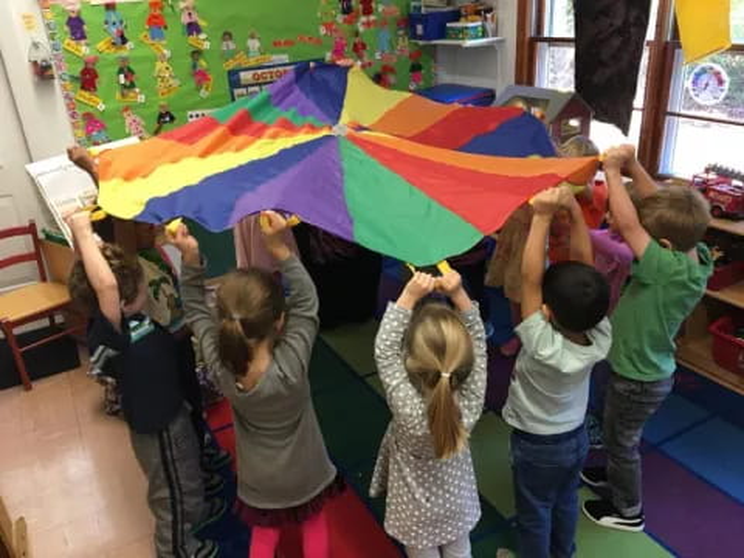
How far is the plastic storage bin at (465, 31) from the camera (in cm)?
428.1
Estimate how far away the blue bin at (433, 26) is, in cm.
451.6
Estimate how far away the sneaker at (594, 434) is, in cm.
281.2
